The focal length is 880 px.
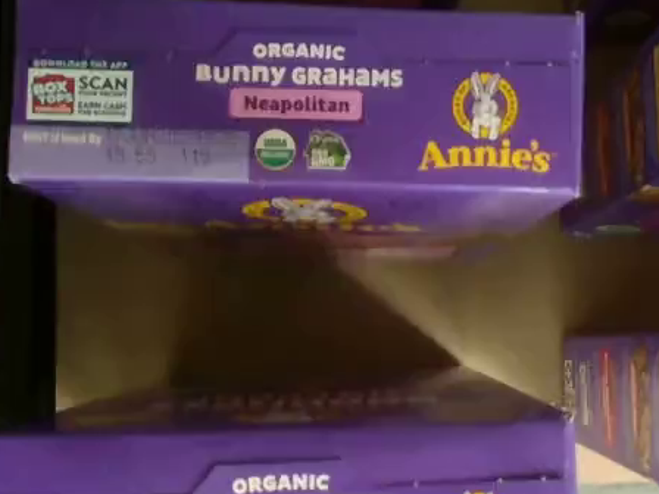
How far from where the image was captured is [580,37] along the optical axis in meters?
0.21

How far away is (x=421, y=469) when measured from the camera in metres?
0.20

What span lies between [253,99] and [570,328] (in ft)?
0.80

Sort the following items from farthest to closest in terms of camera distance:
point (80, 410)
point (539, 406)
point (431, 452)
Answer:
point (80, 410) → point (539, 406) → point (431, 452)

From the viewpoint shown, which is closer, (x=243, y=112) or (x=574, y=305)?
(x=243, y=112)

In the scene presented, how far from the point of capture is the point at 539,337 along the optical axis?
40.6 cm

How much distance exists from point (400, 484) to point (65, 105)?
0.390 feet

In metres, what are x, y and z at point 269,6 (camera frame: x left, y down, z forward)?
(0.014, -0.058, 0.216)

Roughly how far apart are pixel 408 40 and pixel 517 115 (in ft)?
0.10

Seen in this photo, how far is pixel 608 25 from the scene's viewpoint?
0.39m

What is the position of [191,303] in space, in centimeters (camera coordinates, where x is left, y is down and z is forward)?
(6.4, 2.6, 41.3)

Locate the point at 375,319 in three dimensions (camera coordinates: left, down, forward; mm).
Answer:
(-21, 34, 409)

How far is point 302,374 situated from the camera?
1.338 feet

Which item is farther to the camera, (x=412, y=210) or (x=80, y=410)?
(x=80, y=410)

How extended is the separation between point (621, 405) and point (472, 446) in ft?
0.41

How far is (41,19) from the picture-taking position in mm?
217

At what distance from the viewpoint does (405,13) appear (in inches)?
8.48

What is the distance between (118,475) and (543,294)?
25.3cm

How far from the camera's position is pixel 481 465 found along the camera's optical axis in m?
0.20

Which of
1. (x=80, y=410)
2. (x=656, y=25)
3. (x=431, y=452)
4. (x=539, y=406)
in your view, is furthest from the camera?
(x=656, y=25)

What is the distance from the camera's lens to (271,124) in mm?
213

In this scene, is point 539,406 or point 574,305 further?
point 574,305
